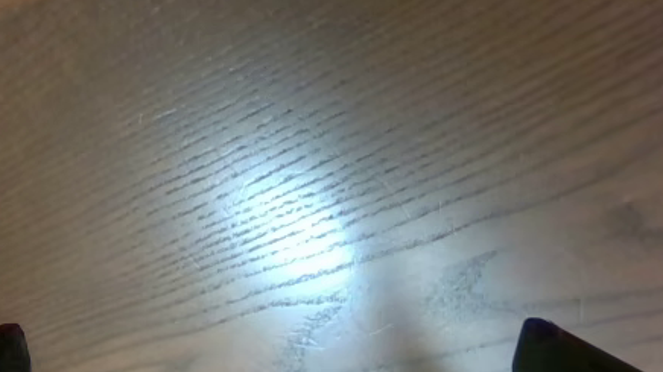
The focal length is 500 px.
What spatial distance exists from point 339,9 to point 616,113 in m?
0.11

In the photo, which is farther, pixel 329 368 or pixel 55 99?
pixel 329 368

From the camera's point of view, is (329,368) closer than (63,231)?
No

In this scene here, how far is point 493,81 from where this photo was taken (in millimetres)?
195

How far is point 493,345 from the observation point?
0.26m

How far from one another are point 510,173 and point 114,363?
0.718 feet

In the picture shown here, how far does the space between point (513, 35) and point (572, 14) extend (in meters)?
0.02

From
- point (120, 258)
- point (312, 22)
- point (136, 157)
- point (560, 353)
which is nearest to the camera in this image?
point (560, 353)

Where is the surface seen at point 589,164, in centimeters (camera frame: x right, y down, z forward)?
(10.3, -0.9, 21.3)

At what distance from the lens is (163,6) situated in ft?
0.58

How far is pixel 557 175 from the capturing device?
0.21m

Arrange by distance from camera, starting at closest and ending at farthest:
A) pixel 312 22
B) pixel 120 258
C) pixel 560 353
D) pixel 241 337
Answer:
pixel 560 353 → pixel 312 22 → pixel 120 258 → pixel 241 337

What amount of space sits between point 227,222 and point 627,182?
168mm

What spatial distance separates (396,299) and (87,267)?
14.9cm

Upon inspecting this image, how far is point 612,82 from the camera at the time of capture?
198 millimetres

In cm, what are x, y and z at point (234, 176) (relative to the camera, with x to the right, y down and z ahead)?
(-4.2, -0.4, 20.8)

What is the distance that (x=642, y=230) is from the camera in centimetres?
22.8

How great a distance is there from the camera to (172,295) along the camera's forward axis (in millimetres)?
235

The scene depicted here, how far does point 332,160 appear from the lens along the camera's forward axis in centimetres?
20.7

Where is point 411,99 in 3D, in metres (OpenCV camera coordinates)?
(0.030, -0.034, 0.197)

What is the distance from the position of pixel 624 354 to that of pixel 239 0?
0.25 metres

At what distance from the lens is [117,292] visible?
0.23 meters
